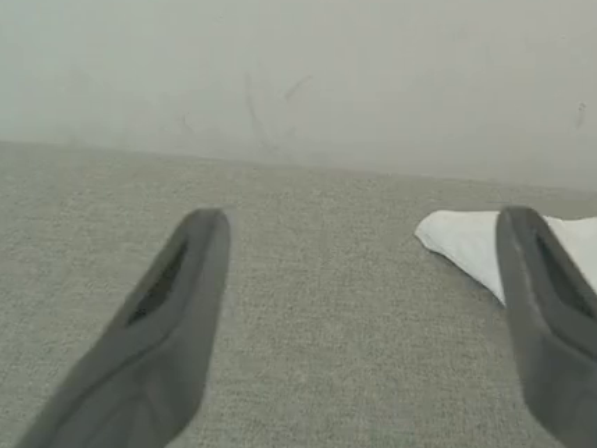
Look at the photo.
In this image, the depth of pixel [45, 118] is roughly 63.1cm.
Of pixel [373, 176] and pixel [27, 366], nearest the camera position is pixel [27, 366].
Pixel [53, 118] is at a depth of 62.9cm.
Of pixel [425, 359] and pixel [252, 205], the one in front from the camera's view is pixel [425, 359].
